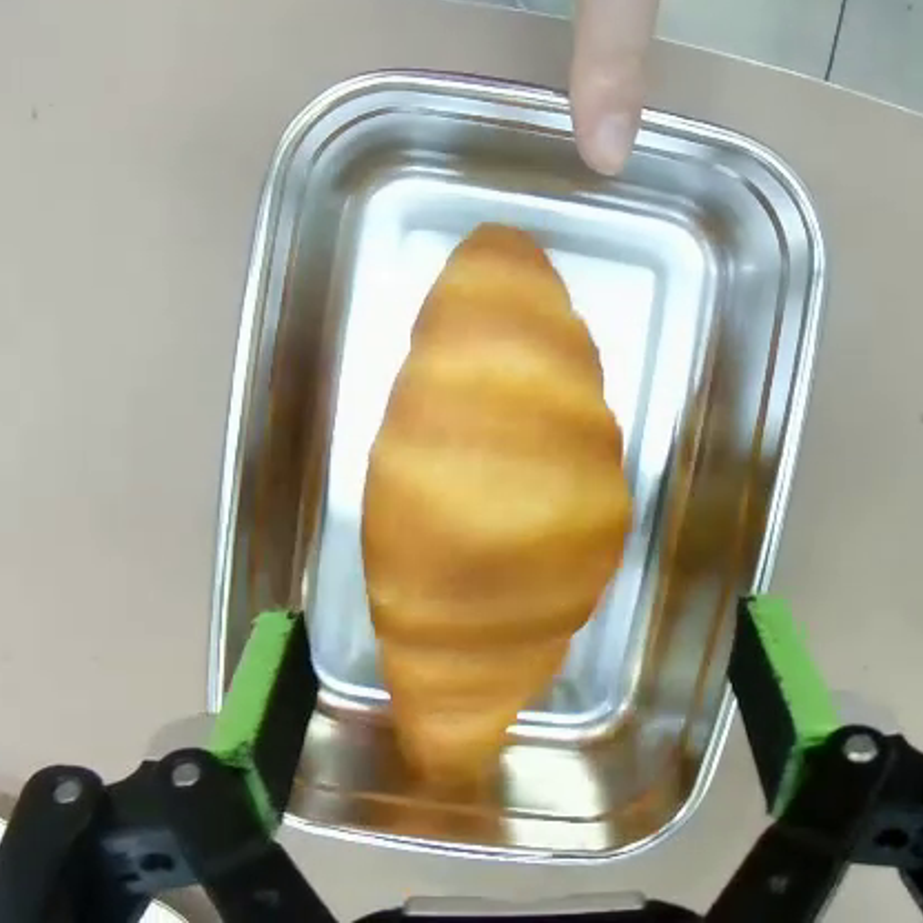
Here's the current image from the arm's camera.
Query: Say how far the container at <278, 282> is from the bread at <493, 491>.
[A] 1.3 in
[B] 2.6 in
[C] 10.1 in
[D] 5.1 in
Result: B
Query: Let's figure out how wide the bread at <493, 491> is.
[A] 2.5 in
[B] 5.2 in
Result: A
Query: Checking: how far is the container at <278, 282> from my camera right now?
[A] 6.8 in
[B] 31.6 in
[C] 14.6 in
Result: A
